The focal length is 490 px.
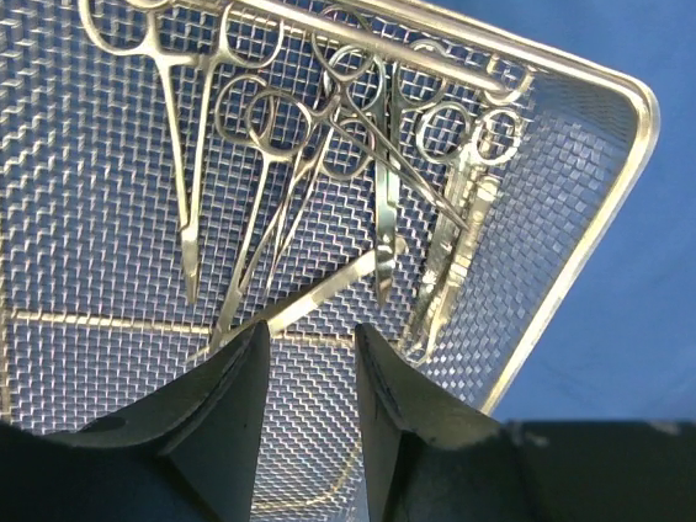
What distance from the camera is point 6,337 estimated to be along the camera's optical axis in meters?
0.224

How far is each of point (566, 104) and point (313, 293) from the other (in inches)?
5.57

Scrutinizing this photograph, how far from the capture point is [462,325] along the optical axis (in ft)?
0.862

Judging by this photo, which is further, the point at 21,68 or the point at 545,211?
the point at 545,211

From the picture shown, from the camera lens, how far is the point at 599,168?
19.4 cm

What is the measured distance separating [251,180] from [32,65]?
0.298 feet

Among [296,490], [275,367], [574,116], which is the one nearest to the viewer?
[574,116]

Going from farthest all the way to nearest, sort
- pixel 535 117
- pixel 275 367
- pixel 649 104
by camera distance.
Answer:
pixel 275 367, pixel 535 117, pixel 649 104

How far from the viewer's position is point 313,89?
0.201 meters

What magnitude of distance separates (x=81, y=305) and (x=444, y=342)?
0.624ft

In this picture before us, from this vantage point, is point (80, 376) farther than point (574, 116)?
Yes

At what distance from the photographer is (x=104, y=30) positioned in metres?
0.172

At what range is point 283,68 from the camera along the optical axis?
0.635 feet

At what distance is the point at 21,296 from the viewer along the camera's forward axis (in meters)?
0.216

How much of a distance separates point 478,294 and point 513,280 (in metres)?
0.027

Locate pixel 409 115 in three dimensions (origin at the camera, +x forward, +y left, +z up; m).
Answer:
(0.217, -0.027, 0.065)

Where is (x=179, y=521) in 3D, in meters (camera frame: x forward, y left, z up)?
(0.060, 0.022, -0.034)

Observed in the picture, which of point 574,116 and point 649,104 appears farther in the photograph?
point 574,116

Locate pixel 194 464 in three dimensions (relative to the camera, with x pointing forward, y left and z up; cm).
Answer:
(6.2, 2.0, -2.7)

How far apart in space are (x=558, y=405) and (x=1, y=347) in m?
0.363

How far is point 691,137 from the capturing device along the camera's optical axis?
0.874ft

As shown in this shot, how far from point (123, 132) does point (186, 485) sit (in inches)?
6.68

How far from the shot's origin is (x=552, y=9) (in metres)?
0.212
